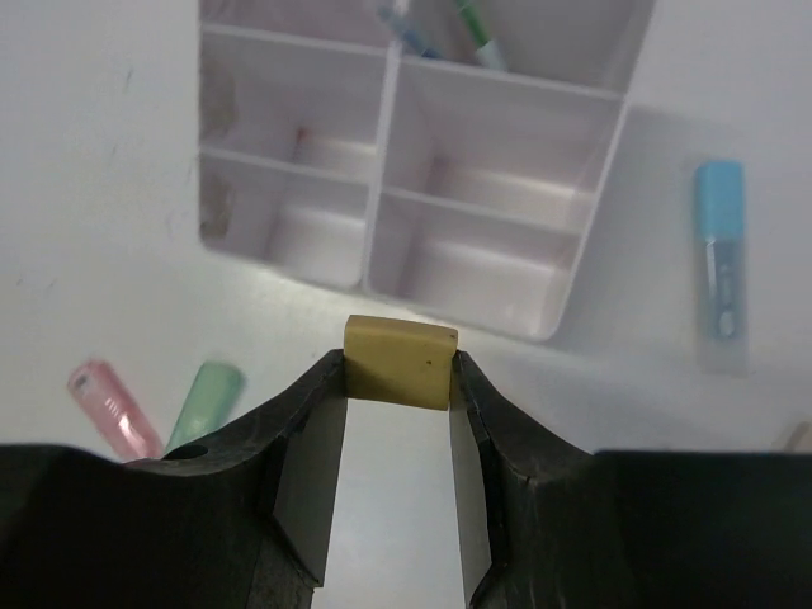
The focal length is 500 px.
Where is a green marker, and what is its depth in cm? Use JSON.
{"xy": [489, 53], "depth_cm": 22.2}
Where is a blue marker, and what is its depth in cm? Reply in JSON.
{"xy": [412, 41], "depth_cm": 20.2}
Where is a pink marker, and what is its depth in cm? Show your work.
Pixel: (97, 390)
Edge pixels: (97, 427), (133, 402)
Size in the image = √((133 - 97)² + (427 - 402)²) = 44 px
Physical size ≈ 2.7 cm
Depth = focal length · physical size / size in the image = 500 · 2.7 / 44 = 30.7 cm
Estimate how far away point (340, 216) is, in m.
0.313
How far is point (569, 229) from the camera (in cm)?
21.0
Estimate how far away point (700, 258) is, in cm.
28.0
